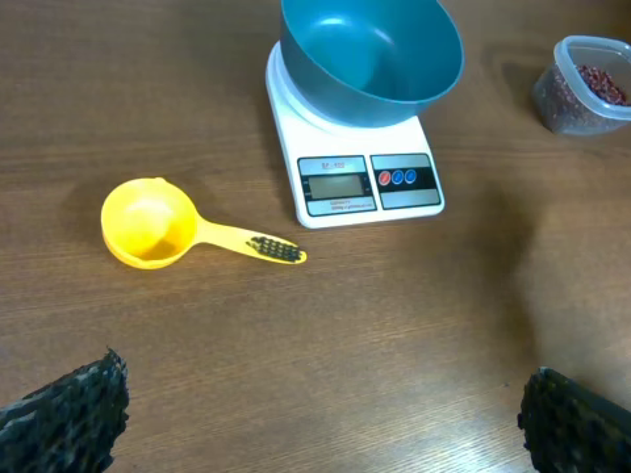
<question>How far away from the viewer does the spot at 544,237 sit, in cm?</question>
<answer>around 46.7 centimeters</answer>
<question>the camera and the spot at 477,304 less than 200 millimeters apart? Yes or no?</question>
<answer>no</answer>
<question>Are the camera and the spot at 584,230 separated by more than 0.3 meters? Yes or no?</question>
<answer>yes</answer>
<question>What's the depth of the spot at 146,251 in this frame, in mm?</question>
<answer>around 324 millimeters</answer>
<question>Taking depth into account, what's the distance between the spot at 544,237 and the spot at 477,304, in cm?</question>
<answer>around 13.7 centimeters</answer>
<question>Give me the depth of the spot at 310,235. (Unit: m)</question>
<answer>around 0.375 meters</answer>
